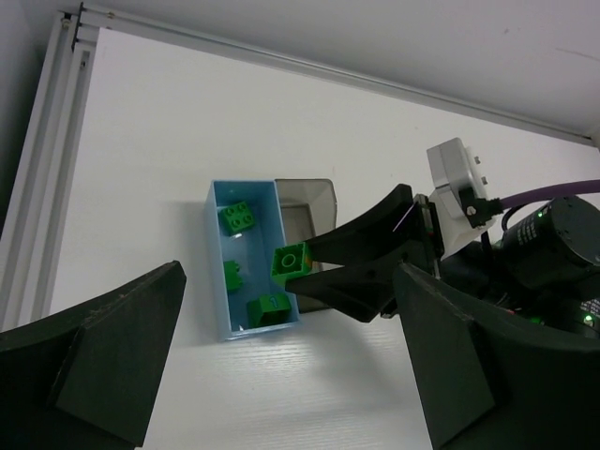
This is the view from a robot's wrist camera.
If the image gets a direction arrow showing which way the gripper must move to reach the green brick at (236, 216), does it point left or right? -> left
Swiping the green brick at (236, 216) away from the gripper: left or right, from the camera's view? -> left
